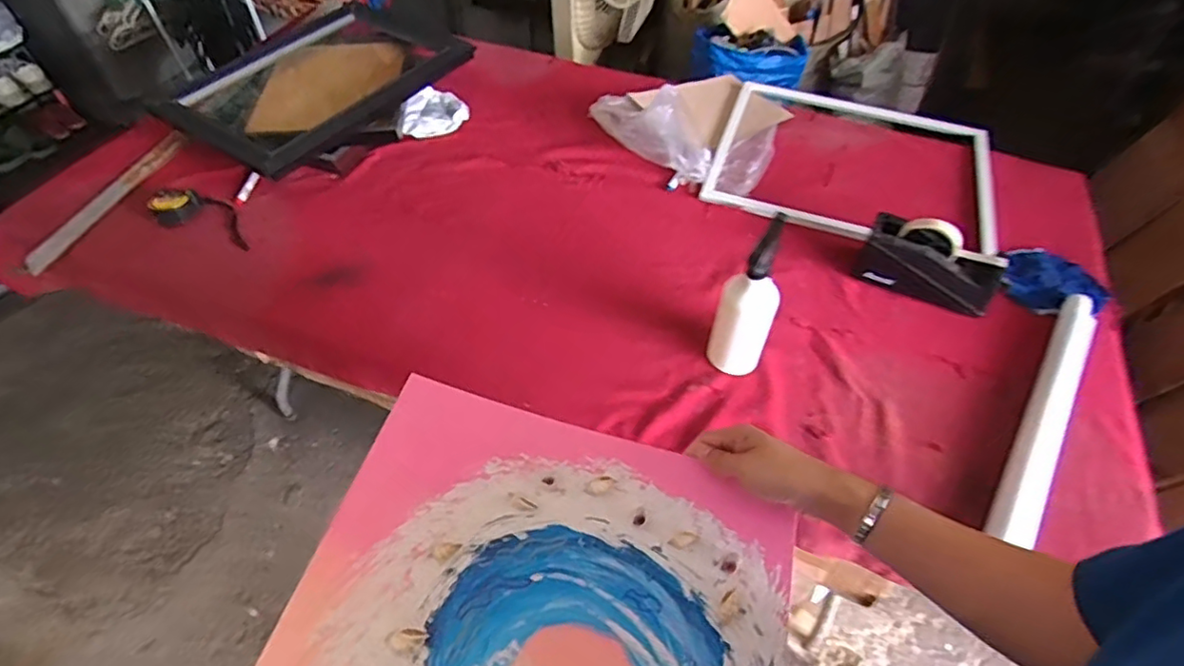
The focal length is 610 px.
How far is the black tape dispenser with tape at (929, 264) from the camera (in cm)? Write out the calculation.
Edges: (866, 239), (1000, 284)
Actual size ~ 22.1 cm
Apparent size = sqrt((1000 - 866)**2 + (284 - 239)**2) = 141 px
Depth = focal length * actual size / apparent size = 610 * 22.1 / 141 = 95.6 cm
